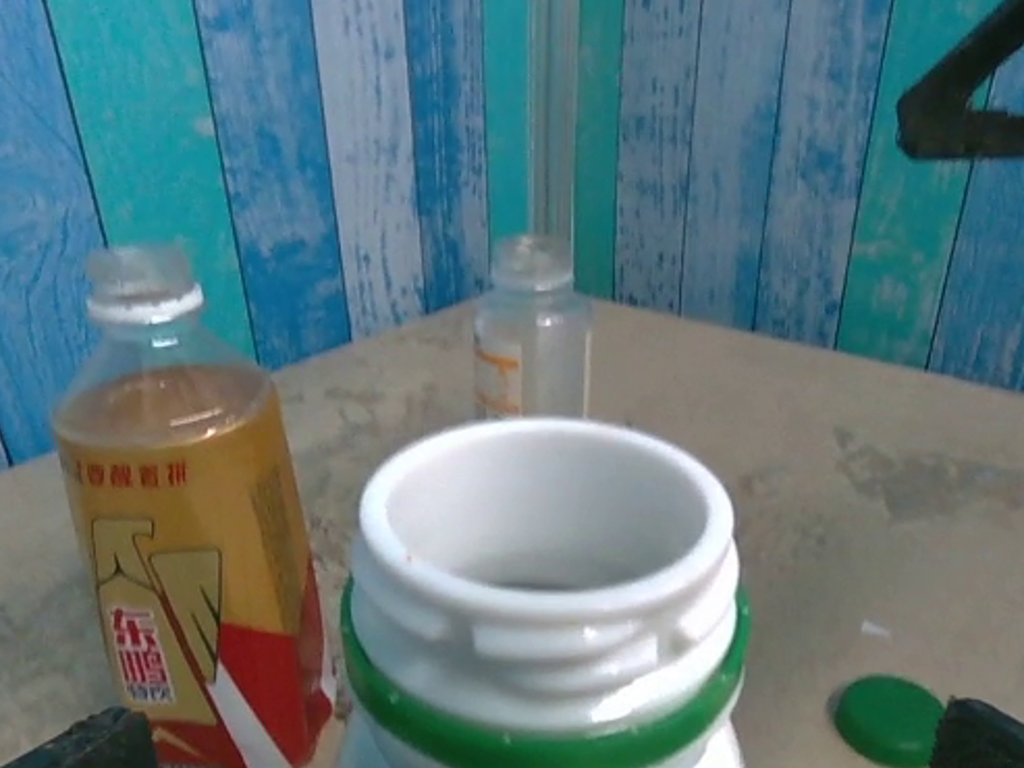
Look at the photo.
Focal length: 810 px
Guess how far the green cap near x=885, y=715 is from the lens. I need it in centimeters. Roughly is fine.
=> 31cm
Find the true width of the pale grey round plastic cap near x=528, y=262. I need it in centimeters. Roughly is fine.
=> 4cm
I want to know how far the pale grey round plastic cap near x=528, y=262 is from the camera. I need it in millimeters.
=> 380mm
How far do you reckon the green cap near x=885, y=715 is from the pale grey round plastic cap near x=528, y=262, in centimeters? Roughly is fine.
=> 25cm
